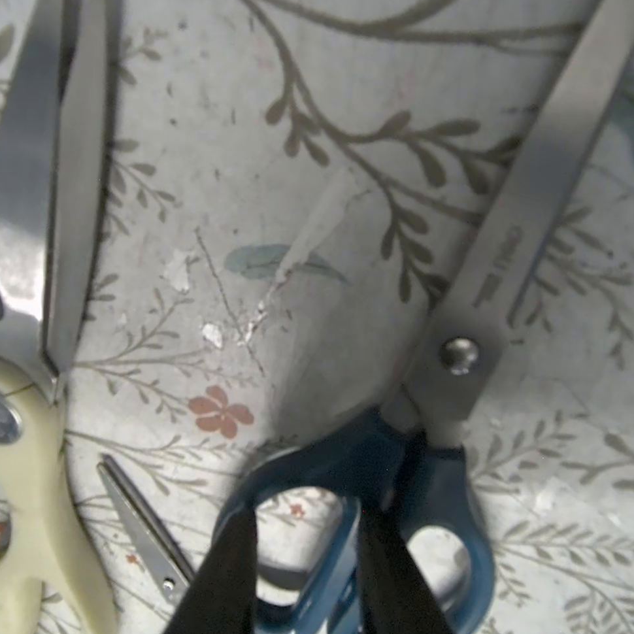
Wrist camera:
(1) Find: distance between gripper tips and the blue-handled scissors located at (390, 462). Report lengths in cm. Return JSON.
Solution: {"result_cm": 2.2}
